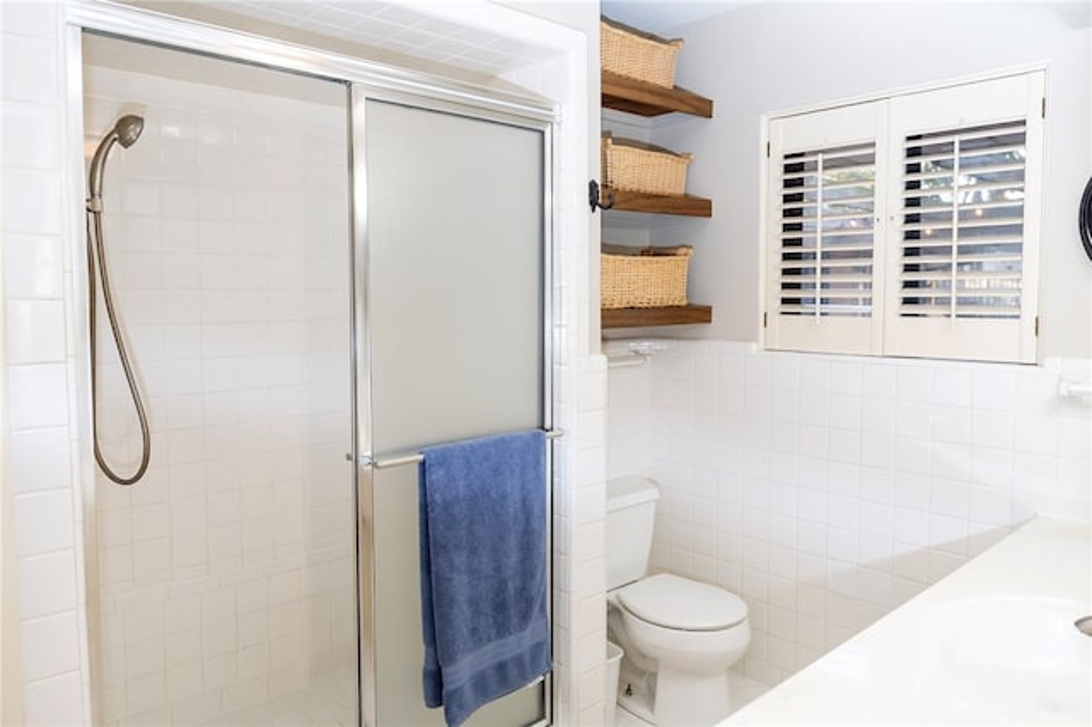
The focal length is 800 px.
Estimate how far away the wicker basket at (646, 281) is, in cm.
277.0
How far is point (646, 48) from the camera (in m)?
2.676
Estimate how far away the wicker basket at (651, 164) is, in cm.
273.0
